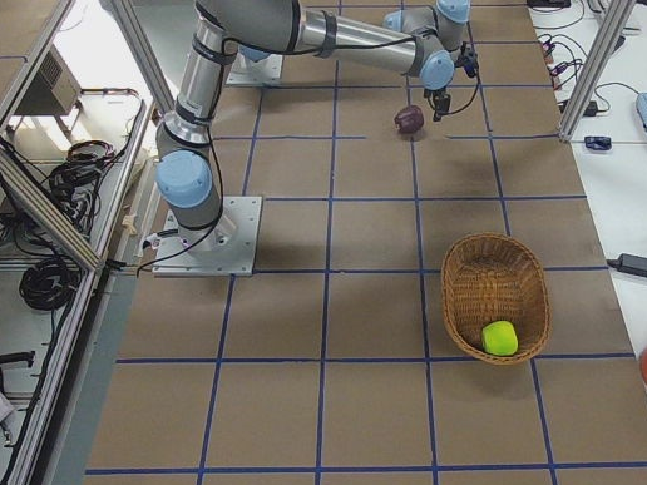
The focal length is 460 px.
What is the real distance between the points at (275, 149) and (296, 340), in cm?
63.4
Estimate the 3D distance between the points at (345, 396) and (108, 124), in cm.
223.0
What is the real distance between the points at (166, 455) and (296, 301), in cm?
43.8
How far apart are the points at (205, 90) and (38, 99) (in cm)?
178.4
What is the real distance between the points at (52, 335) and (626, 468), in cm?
197.8
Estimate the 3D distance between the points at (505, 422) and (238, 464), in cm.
56.8
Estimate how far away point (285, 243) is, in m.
1.228
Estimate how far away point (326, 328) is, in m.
1.103
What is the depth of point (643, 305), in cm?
121.8
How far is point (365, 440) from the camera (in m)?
0.976
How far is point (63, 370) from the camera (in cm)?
177.2
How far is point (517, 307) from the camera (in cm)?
111.1
